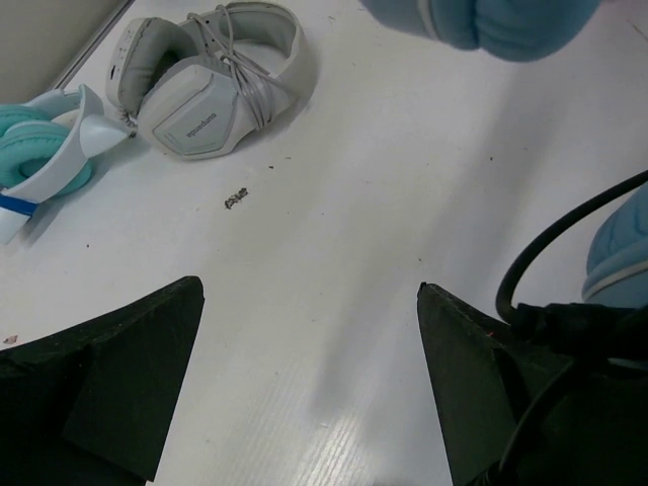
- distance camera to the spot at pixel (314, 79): 17.8 in.
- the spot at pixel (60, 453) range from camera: 2.9 in.
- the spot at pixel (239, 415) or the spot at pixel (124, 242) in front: The spot at pixel (239, 415).
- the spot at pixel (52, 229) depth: 17.1 in.
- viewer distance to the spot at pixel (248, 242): 15.3 in.
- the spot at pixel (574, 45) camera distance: 16.2 in.
